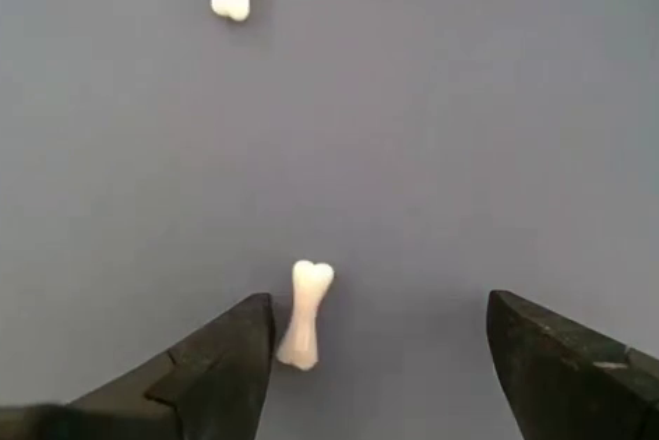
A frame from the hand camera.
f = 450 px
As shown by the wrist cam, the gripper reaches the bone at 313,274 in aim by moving up.
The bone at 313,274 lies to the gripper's left.
